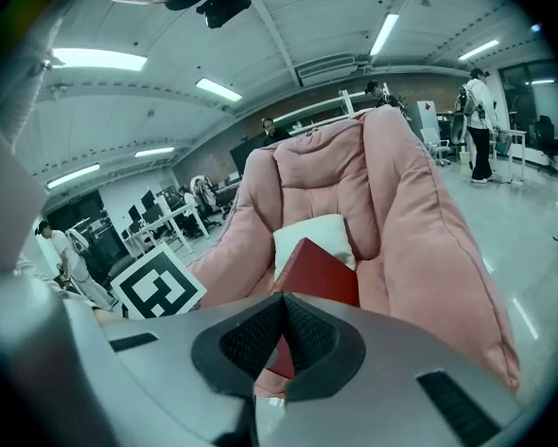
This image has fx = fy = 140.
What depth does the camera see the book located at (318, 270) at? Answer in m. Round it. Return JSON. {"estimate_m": 0.29}
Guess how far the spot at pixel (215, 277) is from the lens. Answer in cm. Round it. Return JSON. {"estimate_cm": 33}
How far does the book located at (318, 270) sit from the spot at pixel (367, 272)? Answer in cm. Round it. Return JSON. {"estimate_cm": 15}
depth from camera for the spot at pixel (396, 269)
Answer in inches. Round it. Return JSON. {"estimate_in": 8}
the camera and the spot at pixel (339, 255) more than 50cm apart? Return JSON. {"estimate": false}
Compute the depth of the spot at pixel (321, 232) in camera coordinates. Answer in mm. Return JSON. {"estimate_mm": 400}
